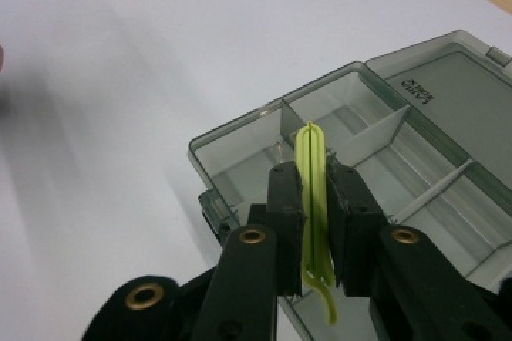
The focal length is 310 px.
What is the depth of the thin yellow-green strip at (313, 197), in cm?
8.7
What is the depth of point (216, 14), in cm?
29.7
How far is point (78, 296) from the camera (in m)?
0.168
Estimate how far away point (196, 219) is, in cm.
19.2
